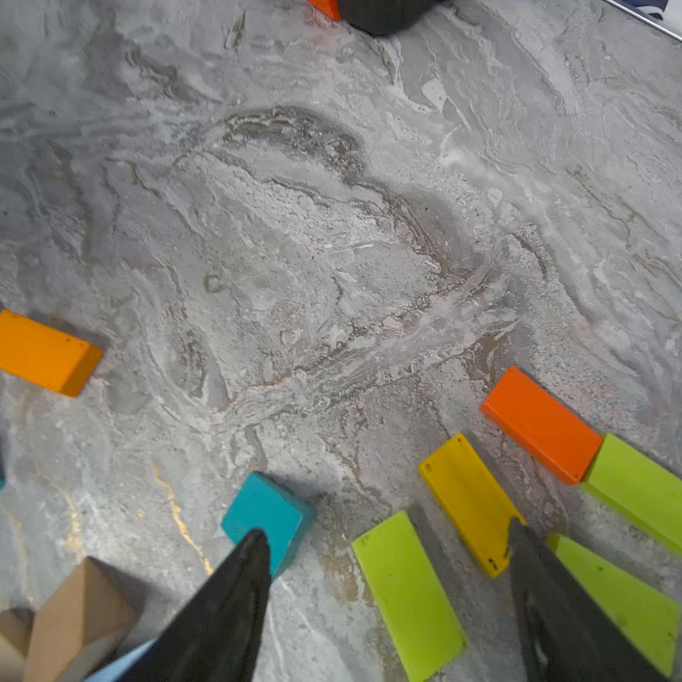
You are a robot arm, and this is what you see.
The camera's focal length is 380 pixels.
Which one is closer to the fingertips here, the orange block at <521, 408> or the yellow wooden block at <475, 503>? Tell me briefly.
Closer one's the yellow wooden block.
How far laterally do the gripper fingers have to travel to be aligned with the lime-green block at <407, 590>, in centimetres? Tell me briefly.
Around 0.6 cm right.
how far till the fingertips are even with the lime-green block at <407, 590>
Give it in centimetres. Tell me briefly.
Around 4.8 cm to go.
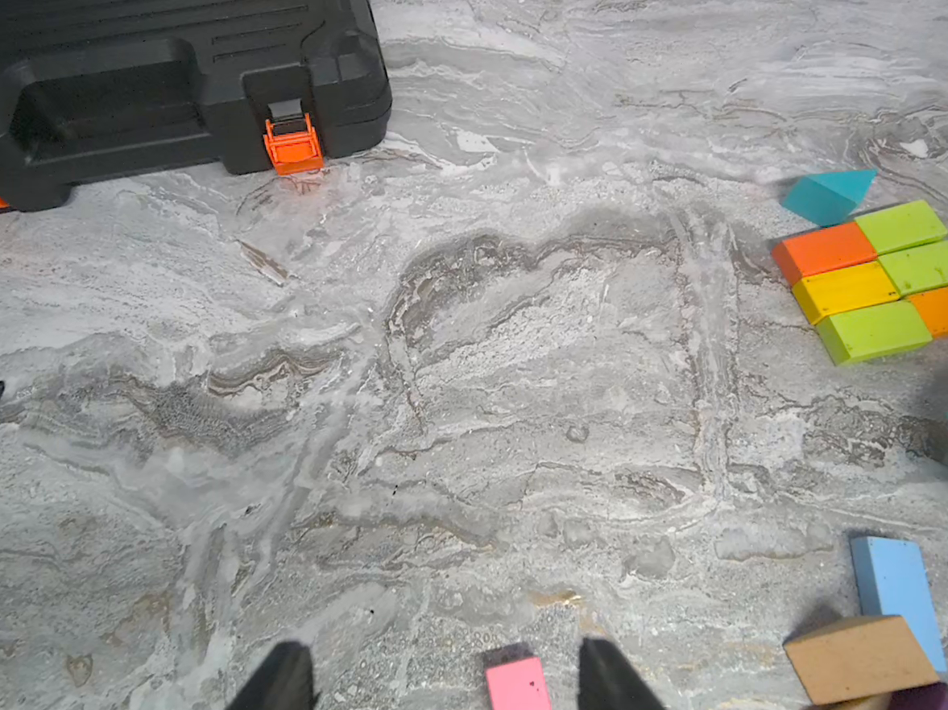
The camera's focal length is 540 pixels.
Which one is closer to the fingertips here, the teal triangle at <847, 183> or the pink block at <519, 696>? Tell me briefly.
Closer one's the pink block.
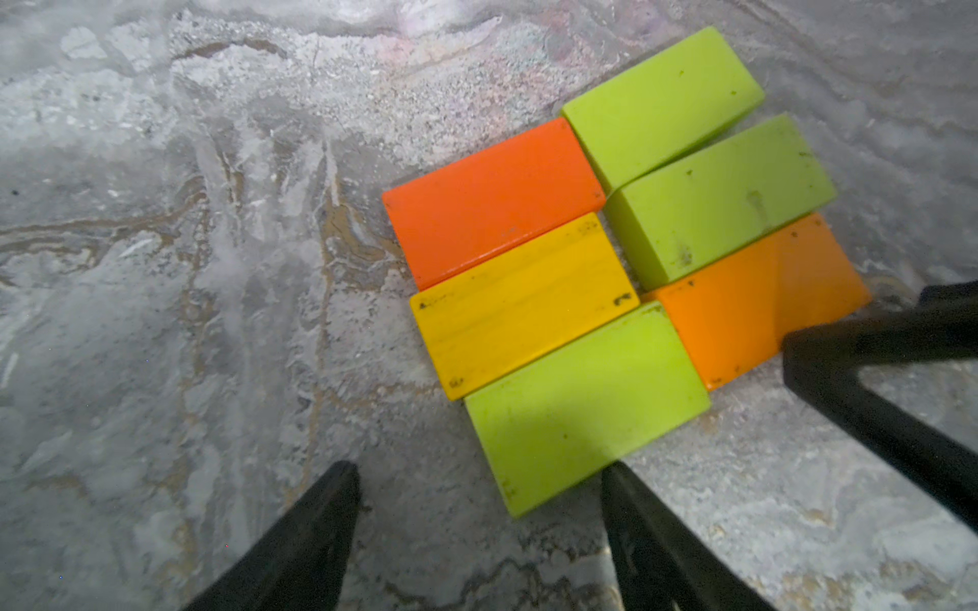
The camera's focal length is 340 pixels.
Which one is closer to the fingertips here, the orange block at <494, 200> or the yellow block at <504, 312>? Tell me briefly.
Closer one's the yellow block.
